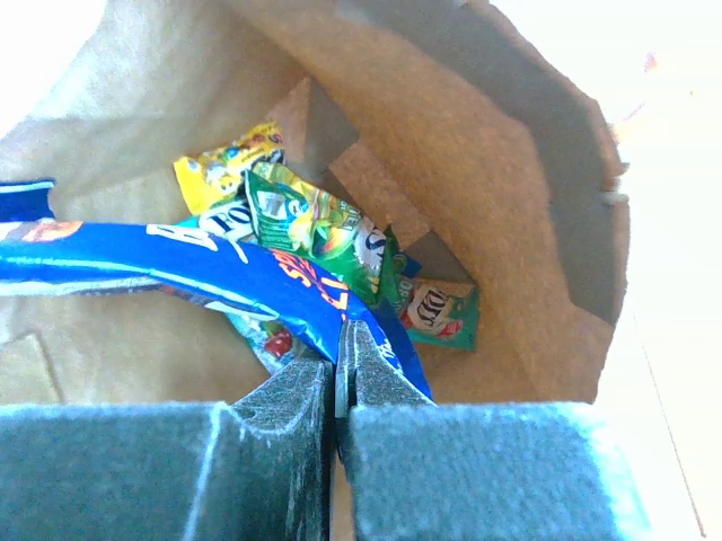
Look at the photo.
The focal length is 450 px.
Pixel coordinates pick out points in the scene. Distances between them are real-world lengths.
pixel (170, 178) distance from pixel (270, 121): 11.7 centimetres
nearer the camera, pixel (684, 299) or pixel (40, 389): Pixel (40, 389)
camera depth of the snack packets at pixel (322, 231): 33.7 centimetres
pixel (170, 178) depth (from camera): 32.8 centimetres
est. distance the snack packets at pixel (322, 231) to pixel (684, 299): 43.9 centimetres
